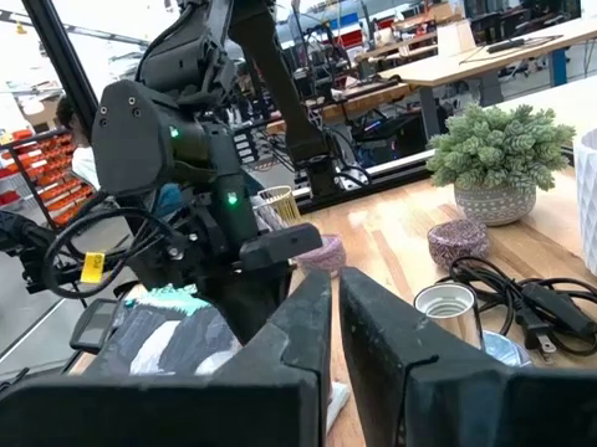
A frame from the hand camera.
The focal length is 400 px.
Operator: So how far is the spot at (x=187, y=37) from the spot at (x=377, y=231) in inches?
Robot: My estimate is 13.8 inches.
Operator: Given the spot at (x=187, y=37) and the spot at (x=377, y=231), return the one farther from the camera.
Robot: I'd go with the spot at (x=377, y=231).
Operator: What's the camera's distance to the spot at (x=168, y=355) in inches?
Robot: Somewhere near 16.2 inches.
Operator: How long would a straight line from the spot at (x=168, y=355) to the spot at (x=416, y=56) be in inches?
Robot: approx 101.7 inches
Operator: How far does the spot at (x=447, y=174) lie from the point of view of this shot in inches?
Robot: The spot at (x=447, y=174) sits about 18.7 inches away.
Operator: From the camera's point of view, is the spot at (x=34, y=67) or the spot at (x=416, y=56) farther away?
Robot: It's the spot at (x=34, y=67).
